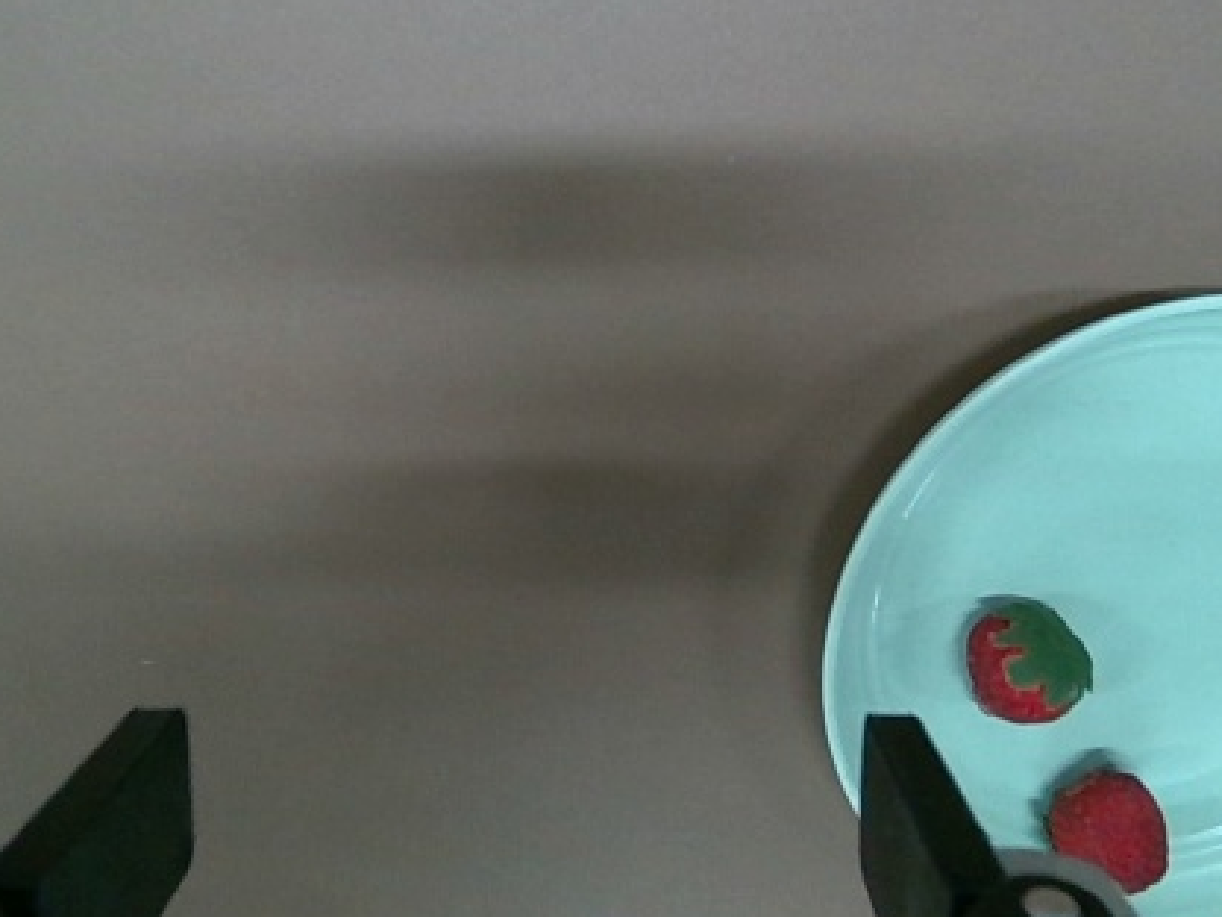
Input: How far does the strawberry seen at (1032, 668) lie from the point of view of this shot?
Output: ~29.1 cm
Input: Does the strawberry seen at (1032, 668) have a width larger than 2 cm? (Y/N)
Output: Y
